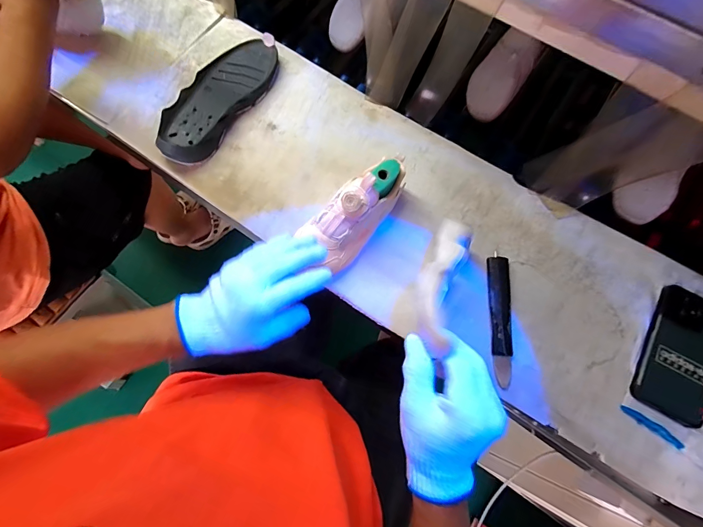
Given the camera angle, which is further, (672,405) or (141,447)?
(672,405)

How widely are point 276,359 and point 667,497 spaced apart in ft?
1.730

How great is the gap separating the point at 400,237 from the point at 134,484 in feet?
1.306

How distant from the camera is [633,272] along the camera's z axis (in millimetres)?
516

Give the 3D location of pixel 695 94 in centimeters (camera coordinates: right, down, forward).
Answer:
(31.9, -15.8, 34.9)

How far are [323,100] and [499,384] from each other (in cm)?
49.1

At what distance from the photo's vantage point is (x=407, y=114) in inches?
24.70

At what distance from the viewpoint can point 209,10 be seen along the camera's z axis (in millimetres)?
614

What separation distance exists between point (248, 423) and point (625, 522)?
57.6 centimetres

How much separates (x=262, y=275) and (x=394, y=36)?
0.366m

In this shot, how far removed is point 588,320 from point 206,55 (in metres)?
0.723

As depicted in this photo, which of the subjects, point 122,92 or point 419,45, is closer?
point 419,45

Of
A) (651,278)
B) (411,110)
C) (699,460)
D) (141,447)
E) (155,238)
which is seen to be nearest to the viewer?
(141,447)

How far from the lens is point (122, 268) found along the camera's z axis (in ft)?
3.859

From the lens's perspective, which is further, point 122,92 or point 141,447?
point 122,92

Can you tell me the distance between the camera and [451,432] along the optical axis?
12.65 inches

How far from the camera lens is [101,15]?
0.559 metres

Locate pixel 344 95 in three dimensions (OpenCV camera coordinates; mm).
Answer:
(-13, -275, 578)

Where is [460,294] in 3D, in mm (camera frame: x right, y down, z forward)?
(148, 42, 495)

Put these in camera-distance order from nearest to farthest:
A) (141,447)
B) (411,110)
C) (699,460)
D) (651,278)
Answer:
(141,447) < (699,460) < (651,278) < (411,110)

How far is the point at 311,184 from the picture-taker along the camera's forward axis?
1.762ft

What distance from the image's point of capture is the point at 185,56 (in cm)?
58.7

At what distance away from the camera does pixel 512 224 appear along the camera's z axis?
0.526 meters
